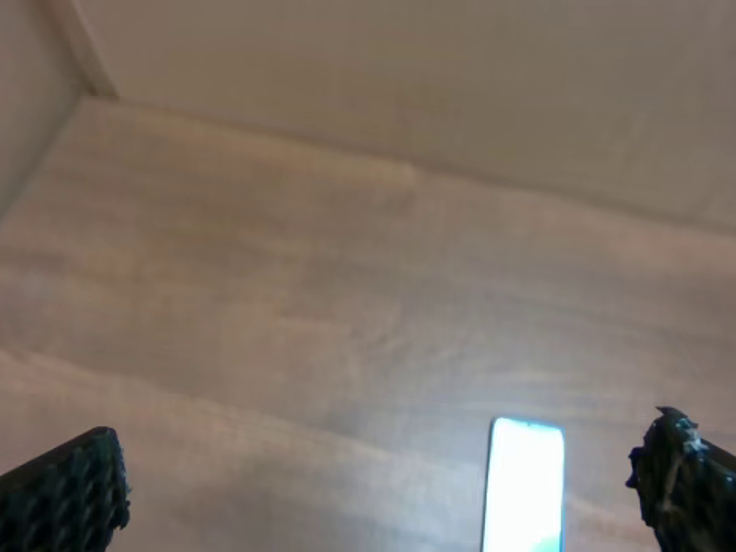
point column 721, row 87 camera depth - 49.4 centimeters
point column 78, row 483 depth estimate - 8.1 centimeters
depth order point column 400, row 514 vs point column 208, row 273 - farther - point column 208, row 273
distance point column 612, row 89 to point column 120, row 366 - 61.3 centimeters
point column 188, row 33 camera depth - 60.2 centimeters
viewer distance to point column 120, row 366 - 56.0 centimeters
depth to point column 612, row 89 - 52.6 centimeters
